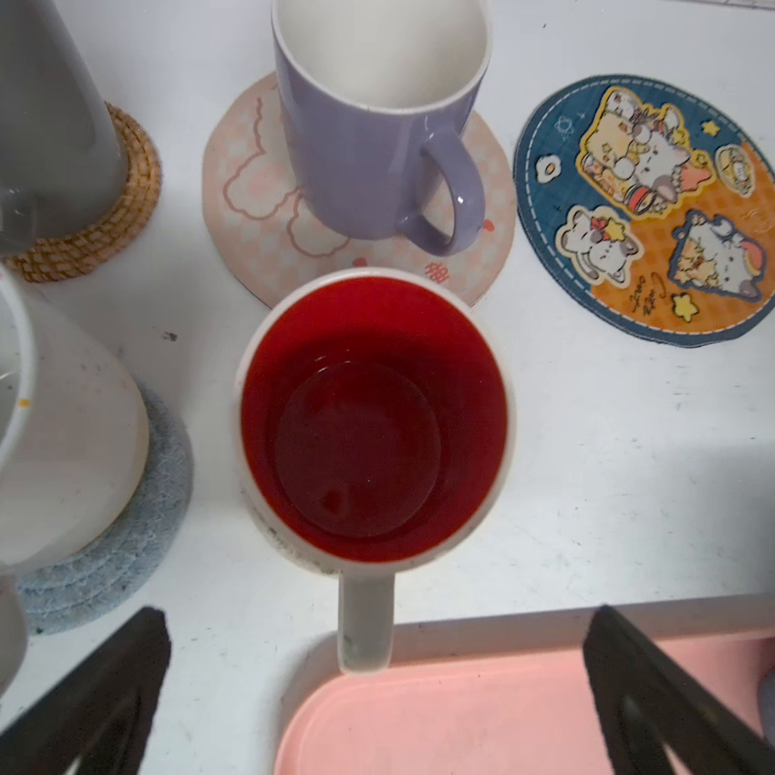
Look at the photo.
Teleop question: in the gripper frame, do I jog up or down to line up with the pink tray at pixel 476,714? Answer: Down.
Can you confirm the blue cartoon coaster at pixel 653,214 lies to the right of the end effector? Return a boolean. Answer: True
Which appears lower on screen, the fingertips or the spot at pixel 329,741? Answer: The spot at pixel 329,741.
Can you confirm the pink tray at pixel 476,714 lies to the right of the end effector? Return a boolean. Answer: True
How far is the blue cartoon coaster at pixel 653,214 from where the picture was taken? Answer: 26.6 cm.
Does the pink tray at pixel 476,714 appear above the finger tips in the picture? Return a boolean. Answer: False.
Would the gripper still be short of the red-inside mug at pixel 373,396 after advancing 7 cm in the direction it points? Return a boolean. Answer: True
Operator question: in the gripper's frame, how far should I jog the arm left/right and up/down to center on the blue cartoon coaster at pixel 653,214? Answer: Right: 17.2 cm and up: 5.2 cm.
